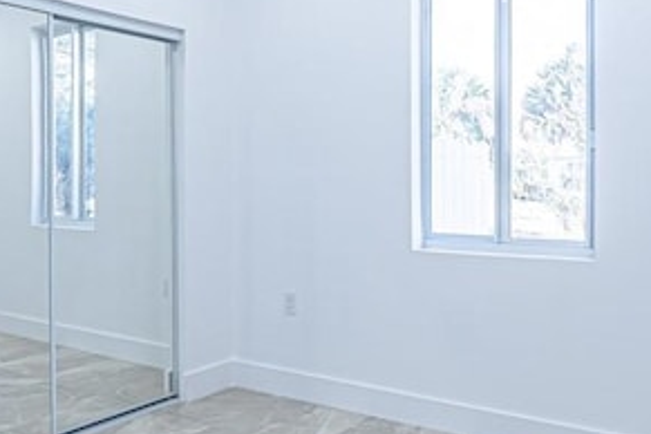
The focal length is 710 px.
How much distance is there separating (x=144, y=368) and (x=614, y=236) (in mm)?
2508

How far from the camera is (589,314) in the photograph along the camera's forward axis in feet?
9.77

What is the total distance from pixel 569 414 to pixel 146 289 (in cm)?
224

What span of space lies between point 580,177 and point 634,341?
742 mm

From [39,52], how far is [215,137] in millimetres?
1080

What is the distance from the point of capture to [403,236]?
11.7ft

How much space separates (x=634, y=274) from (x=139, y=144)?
2518 millimetres

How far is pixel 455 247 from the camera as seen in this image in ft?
11.5

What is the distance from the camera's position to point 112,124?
366 cm

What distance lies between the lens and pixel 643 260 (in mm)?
2831

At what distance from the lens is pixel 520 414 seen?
10.5ft

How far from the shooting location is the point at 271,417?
3.73m

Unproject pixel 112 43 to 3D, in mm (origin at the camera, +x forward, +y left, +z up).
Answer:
(3643, 1054, 875)

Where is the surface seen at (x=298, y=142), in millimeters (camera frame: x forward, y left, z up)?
(3917, 136, 415)

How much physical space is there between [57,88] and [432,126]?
1809 mm

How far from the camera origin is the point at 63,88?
135 inches

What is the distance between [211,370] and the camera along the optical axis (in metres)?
4.14

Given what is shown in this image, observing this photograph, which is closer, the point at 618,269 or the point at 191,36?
the point at 618,269

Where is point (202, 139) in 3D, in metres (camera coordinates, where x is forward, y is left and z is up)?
(4.05, 0.68, 0.44)

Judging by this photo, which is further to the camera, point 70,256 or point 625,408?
point 70,256
